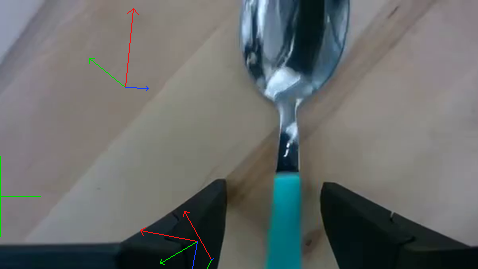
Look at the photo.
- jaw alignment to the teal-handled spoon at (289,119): Right by 0.5cm and up by 3.1cm
